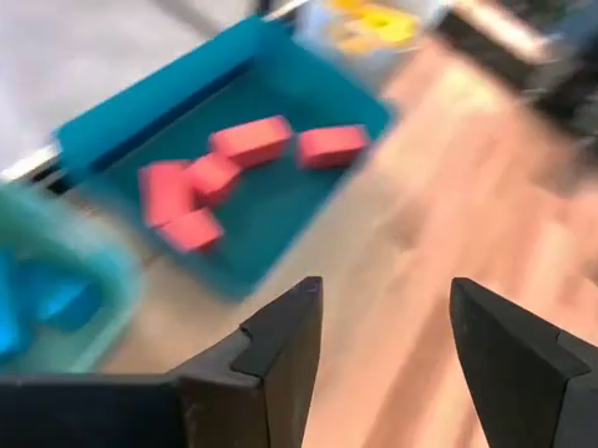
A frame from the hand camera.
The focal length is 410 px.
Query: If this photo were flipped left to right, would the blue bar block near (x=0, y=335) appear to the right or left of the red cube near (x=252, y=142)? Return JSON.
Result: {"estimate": "right"}
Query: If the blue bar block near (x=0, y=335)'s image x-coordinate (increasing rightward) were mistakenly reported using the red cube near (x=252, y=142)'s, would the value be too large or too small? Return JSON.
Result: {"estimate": "too large"}
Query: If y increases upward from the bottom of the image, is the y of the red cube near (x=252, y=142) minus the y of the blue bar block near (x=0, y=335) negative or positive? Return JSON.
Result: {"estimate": "positive"}
